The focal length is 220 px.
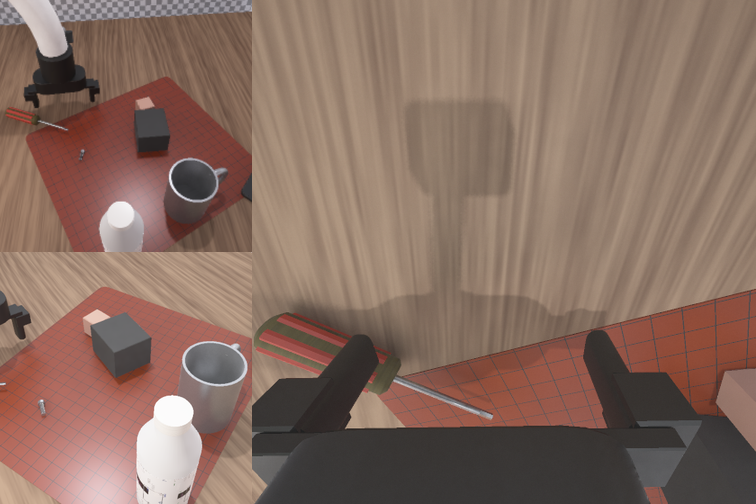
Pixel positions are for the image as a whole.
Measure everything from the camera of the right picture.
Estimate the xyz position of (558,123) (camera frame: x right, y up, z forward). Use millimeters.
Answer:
(23, 53, 90)

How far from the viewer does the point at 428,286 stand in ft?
0.410

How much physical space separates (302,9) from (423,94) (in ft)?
0.160

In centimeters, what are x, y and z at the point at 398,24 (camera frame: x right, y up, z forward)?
(-3.9, 8.4, 8.0)

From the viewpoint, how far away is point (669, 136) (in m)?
0.090

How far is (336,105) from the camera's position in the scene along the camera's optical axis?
0.299 ft

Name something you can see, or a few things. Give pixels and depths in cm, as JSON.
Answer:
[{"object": "screwdriver", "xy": [321, 346], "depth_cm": 12.4}, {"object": "box", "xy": [714, 467], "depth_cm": 13.0}]

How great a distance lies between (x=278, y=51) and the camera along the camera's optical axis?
0.278 feet

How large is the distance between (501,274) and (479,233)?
26 mm

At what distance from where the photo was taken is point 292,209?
11.1 centimetres

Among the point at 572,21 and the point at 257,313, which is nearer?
the point at 572,21

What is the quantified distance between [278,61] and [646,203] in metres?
0.165

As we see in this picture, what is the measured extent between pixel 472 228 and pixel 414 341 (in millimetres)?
89

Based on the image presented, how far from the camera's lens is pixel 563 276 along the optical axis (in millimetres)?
118

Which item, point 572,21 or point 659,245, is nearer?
point 572,21

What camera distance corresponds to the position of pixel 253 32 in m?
0.083

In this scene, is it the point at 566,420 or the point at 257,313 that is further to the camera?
the point at 566,420

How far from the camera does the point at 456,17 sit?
0.257 ft
